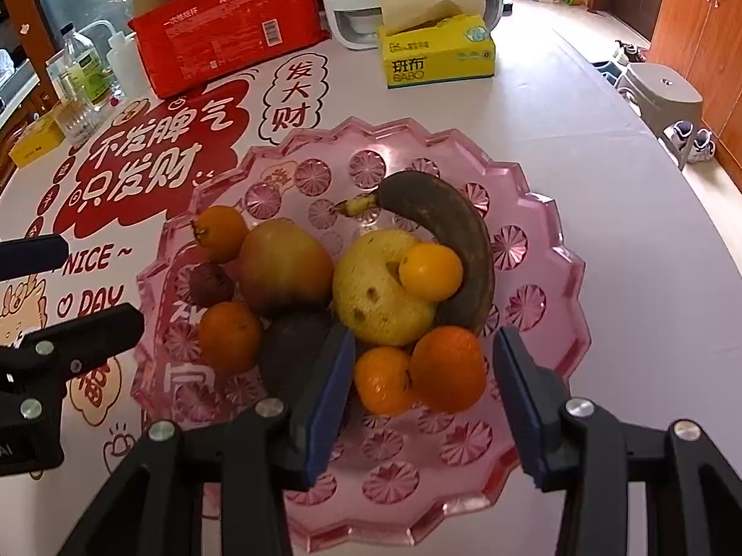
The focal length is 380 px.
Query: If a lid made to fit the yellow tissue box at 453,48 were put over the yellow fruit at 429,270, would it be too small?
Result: No
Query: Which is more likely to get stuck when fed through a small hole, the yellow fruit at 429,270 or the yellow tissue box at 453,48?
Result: The yellow tissue box
